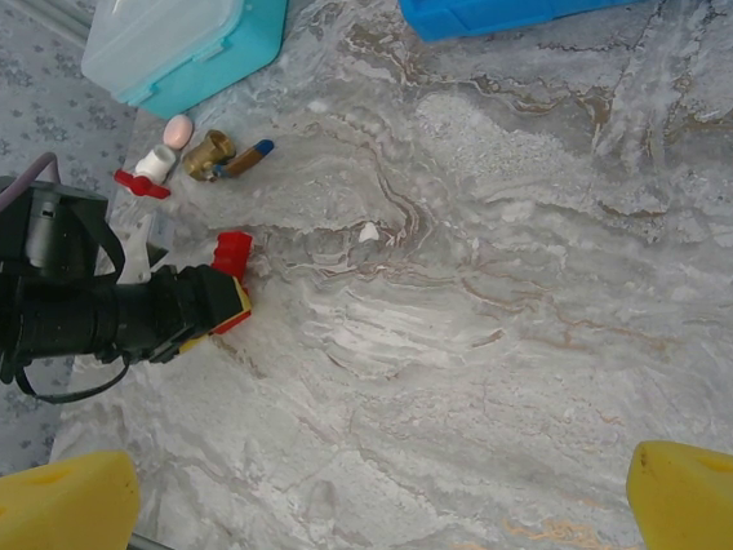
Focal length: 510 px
Pixel <204, 324> lies at roughly 43.6 centimeters from the camera.
From the viewpoint of this photo, pixel <87, 486> is 8.0 centimeters away.
Pixel <675, 462> and pixel <272, 79> sit about 60.9 centimeters from each other.
Pixel <386, 311> lies at roughly 40.0 centimeters from the camera.
The depth at pixel <9, 275> is 32.8 centimeters.
